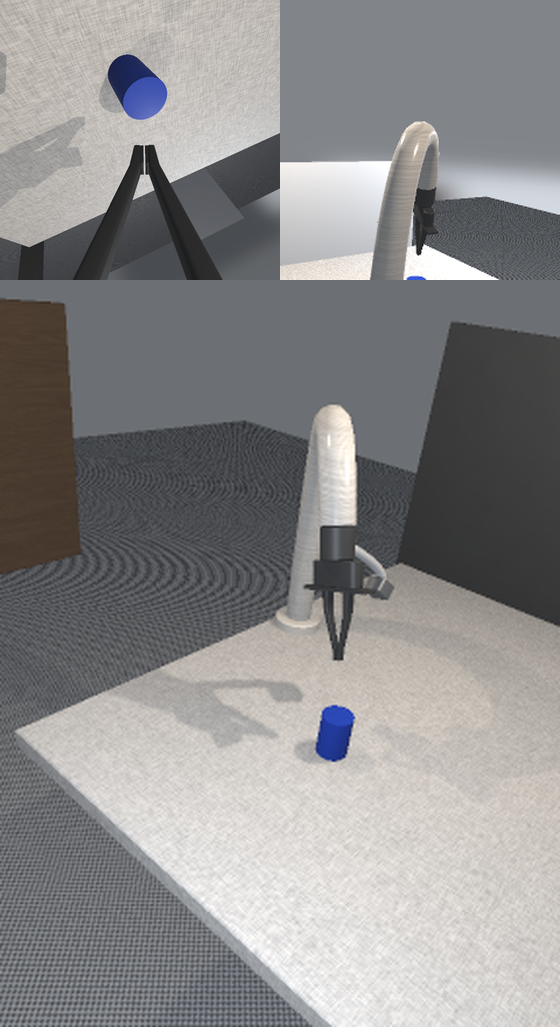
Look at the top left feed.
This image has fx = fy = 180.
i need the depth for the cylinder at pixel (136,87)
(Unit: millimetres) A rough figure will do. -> 163
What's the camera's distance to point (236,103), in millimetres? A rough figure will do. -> 334
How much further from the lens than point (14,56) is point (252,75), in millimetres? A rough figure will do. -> 131
